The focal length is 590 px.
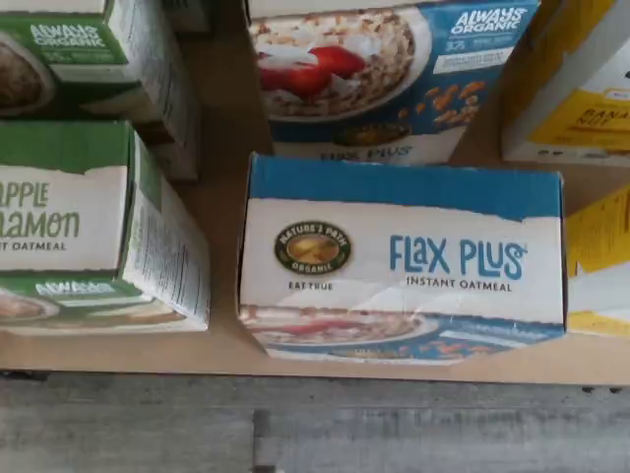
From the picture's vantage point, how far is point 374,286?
0.220 m

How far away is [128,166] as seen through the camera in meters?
0.234

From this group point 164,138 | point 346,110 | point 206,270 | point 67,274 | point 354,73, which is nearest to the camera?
point 67,274

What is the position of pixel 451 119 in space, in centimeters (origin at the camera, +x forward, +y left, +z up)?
(35.8, -7.7, 7.7)

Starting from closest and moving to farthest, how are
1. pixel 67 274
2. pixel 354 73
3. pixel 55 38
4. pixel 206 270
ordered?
pixel 67 274 → pixel 55 38 → pixel 354 73 → pixel 206 270

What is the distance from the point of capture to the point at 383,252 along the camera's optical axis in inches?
8.78

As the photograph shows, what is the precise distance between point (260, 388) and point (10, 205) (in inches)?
11.75

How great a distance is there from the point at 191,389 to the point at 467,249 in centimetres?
32.9

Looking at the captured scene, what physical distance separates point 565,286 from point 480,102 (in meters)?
0.149

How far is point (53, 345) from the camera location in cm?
41.3

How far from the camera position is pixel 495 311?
22.0cm

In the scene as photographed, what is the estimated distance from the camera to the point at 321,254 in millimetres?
223

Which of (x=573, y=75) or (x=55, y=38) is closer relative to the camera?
(x=55, y=38)

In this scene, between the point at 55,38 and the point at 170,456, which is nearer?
the point at 55,38

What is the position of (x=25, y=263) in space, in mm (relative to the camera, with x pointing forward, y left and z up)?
(221, 111, -6)

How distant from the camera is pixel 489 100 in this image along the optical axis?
0.466 metres

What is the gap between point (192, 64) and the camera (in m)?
0.462

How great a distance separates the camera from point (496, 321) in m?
0.221

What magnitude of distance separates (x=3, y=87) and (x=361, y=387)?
0.332 metres

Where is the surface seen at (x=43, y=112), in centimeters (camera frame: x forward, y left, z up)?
(32.5, 15.2, 7.3)

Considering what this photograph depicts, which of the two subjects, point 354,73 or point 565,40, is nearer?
point 354,73

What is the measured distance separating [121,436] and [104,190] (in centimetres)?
31.3

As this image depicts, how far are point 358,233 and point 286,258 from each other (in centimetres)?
2.9
